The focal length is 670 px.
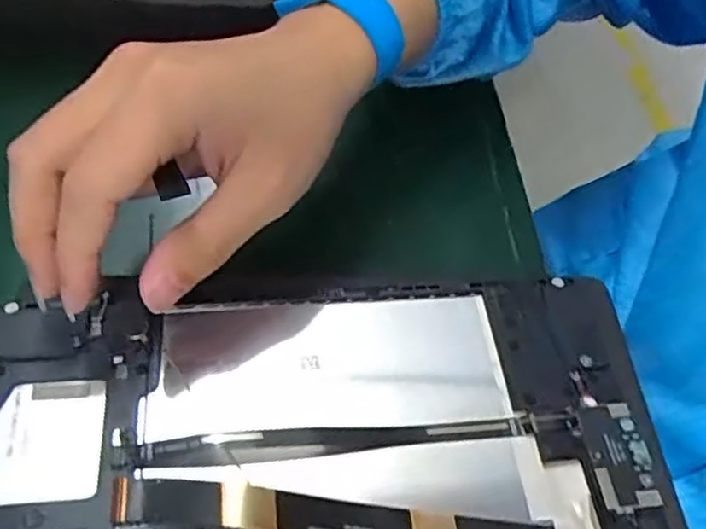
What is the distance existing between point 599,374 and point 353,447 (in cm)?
10.1

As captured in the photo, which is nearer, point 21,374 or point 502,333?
point 21,374

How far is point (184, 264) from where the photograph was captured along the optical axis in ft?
0.733

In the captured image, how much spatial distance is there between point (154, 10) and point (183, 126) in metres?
0.155

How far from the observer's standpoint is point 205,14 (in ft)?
1.088

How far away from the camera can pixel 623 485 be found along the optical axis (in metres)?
0.248

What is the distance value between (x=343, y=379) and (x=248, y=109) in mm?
141

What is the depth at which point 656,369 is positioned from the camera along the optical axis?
30.8 centimetres

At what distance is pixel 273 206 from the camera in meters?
0.234

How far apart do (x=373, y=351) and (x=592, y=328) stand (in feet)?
0.316

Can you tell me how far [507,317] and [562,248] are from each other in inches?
7.04

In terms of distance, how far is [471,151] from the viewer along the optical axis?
1.179 ft

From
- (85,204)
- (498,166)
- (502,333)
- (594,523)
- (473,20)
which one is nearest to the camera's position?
(85,204)

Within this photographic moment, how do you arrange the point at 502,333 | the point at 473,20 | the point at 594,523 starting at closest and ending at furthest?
1. the point at 594,523
2. the point at 502,333
3. the point at 473,20

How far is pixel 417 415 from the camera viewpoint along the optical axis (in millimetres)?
310

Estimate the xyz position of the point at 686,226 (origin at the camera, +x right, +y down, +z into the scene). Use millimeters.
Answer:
(137, -16, 282)

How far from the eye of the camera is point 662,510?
0.802 ft

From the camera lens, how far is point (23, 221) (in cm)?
21.8

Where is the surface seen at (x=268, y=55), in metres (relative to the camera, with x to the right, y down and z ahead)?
(-0.030, -0.075, 0.233)

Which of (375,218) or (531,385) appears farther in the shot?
(375,218)

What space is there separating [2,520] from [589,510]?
0.197 metres

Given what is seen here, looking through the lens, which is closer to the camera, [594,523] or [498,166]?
[594,523]

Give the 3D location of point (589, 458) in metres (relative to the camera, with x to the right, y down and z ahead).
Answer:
(0.085, 0.069, 0.252)
